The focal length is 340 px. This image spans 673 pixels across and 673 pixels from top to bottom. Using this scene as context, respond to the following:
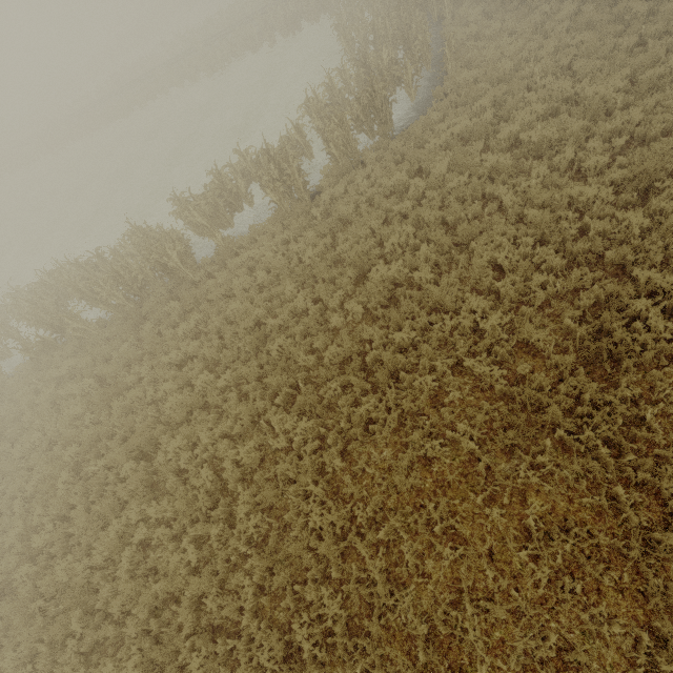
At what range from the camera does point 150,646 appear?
22.0 ft

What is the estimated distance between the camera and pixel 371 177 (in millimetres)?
11891

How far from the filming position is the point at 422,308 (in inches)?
330

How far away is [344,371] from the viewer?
8320 mm

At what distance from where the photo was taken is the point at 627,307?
643cm

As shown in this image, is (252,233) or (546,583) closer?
(546,583)

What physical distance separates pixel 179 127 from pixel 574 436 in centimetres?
3031

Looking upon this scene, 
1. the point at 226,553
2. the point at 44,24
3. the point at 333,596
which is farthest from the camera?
the point at 44,24

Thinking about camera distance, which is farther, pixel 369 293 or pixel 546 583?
pixel 369 293

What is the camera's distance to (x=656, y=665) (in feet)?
14.2

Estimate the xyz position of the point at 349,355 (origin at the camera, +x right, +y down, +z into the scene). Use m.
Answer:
(0.33, 0.49, 8.50)

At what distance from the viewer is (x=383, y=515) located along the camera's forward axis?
6402 mm

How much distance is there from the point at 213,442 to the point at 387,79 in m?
15.1

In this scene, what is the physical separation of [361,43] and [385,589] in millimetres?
22056

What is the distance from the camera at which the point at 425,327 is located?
8070 millimetres

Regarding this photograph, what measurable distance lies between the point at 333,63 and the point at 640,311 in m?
20.5

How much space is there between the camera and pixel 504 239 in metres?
8.02

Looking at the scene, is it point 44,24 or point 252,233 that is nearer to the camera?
point 252,233

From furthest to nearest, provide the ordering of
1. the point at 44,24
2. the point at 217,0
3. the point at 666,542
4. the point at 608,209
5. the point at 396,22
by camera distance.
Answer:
the point at 44,24 → the point at 217,0 → the point at 396,22 → the point at 608,209 → the point at 666,542

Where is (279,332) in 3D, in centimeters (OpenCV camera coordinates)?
(-160, -10, 941)
